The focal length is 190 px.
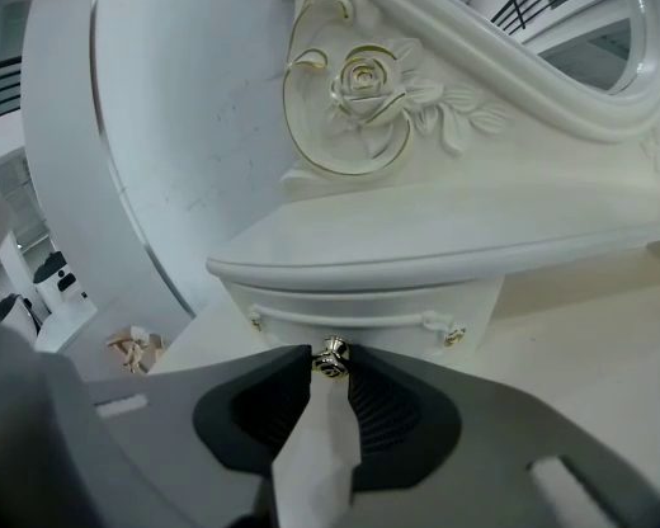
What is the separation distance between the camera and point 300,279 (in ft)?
0.29

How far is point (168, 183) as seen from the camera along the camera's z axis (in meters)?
0.34

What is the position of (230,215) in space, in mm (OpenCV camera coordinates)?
(-186, -90, 329)

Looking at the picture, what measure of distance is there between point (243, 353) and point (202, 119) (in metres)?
0.36

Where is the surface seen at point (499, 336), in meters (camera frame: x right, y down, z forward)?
(0.128, 0.056, 0.112)

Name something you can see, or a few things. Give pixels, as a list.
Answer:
- round metal knob (333, 356)

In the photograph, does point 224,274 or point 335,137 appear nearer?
point 224,274

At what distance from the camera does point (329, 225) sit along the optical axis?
0.13 metres

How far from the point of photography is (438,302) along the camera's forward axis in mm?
92

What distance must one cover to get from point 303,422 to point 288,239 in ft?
0.40

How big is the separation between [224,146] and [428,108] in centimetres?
29.3

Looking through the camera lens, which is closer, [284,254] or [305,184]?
[284,254]

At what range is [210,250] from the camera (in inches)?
15.99

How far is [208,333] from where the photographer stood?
0.658ft

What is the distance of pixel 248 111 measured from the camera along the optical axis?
216 millimetres

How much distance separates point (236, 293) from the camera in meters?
0.12

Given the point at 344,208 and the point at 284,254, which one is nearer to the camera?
the point at 284,254
